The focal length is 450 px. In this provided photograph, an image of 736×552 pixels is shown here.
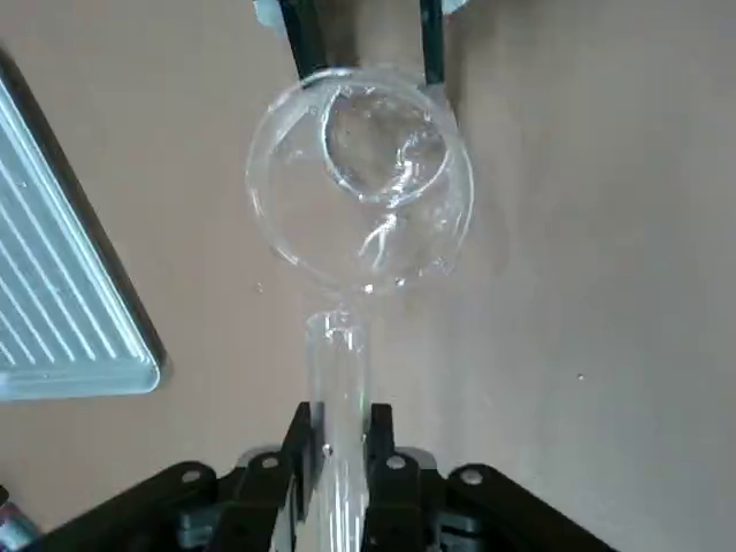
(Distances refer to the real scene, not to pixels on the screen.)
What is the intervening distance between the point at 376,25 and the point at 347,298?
0.510 feet

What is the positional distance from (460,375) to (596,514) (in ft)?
0.606

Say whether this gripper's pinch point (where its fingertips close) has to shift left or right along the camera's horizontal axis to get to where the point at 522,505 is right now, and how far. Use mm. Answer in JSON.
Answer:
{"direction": "right", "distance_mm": 40}

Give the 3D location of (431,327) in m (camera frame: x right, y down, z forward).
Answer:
(0.041, 0.029, 0.293)

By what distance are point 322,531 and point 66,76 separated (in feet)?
0.874

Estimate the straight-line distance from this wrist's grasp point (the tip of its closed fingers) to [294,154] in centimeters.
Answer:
13.3

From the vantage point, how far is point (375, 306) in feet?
0.956

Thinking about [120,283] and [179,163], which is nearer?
[179,163]

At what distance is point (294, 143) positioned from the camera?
218 mm

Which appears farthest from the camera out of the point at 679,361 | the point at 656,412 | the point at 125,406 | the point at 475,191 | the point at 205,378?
the point at 125,406

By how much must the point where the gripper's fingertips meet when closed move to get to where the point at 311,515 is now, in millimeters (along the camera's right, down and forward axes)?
(-36, 125, 177)

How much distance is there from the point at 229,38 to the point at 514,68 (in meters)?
0.141

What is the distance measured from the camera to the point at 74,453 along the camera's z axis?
0.431 metres

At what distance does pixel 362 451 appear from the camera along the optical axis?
0.136 m

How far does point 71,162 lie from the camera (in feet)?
0.884

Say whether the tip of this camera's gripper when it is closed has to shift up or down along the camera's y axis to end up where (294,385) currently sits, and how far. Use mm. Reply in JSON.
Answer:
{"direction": "down", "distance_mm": 28}

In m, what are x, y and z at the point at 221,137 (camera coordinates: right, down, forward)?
(-0.083, -0.081, 0.249)

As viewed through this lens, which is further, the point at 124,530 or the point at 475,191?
the point at 475,191

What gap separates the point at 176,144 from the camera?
0.255m

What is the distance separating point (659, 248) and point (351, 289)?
0.584 feet

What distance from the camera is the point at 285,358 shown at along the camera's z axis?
325mm

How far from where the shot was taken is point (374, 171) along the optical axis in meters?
0.216

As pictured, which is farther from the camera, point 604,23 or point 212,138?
point 212,138

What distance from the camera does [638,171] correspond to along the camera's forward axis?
226mm

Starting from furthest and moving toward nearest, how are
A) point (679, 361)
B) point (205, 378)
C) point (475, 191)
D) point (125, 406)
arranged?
point (125, 406) > point (205, 378) > point (679, 361) > point (475, 191)

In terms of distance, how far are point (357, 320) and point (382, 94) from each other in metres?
0.149

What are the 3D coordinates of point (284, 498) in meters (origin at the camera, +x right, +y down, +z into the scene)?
(-0.019, 0.048, 0.099)
